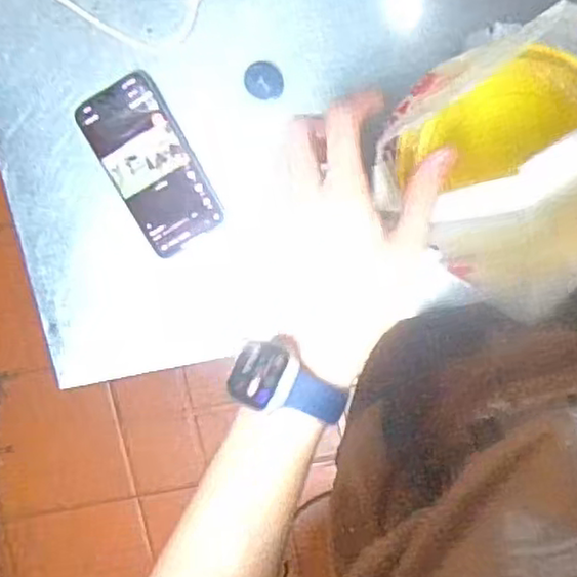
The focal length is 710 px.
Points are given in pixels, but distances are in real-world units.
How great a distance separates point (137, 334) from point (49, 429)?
1148 mm

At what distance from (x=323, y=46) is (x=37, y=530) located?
142.8cm

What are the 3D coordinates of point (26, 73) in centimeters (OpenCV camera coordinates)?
(-21.5, -17.6, 62.7)

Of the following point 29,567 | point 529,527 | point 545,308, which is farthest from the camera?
point 29,567

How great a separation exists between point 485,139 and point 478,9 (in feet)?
0.53

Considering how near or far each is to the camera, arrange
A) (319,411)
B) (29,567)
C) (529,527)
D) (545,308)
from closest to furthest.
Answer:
(529,527) < (319,411) < (545,308) < (29,567)

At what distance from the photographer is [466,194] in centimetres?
41.0

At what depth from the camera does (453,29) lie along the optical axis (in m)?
0.59

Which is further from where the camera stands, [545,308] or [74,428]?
[74,428]

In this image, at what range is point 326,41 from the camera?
597 mm

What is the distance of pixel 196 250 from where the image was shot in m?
0.62

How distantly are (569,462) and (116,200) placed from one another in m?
0.45

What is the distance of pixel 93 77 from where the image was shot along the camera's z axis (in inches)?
24.38

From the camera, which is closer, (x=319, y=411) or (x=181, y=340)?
(x=319, y=411)

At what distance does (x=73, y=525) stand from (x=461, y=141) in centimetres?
149.5

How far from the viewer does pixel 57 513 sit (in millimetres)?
1677

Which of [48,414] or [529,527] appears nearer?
[529,527]

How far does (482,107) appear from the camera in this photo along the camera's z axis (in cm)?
50.8

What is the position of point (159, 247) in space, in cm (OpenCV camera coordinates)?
(-10.8, -3.3, 61.8)

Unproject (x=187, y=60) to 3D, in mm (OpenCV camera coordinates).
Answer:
(-81, -185, 607)

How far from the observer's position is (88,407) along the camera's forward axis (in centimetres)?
170.5

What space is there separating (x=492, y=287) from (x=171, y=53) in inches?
12.76

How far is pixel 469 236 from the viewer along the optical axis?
0.45 metres
